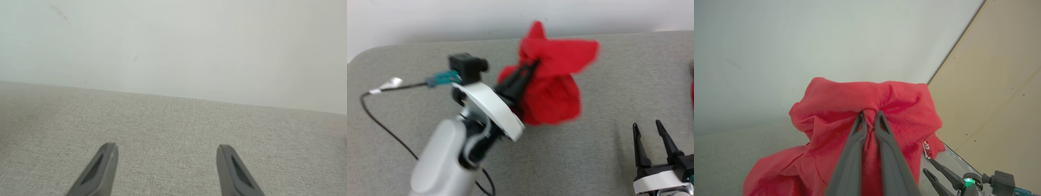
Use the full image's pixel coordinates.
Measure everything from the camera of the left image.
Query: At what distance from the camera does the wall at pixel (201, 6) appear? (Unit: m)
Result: Estimated at 0.511 metres.
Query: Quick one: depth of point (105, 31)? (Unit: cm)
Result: Point (105, 31) sits about 54.4 centimetres away.
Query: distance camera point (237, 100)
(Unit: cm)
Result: Its depth is about 59.6 centimetres.
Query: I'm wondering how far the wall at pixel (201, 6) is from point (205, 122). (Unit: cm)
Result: Around 28.9 centimetres.
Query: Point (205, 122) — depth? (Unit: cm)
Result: It's about 30.9 centimetres away.
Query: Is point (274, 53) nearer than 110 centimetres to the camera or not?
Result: Yes.
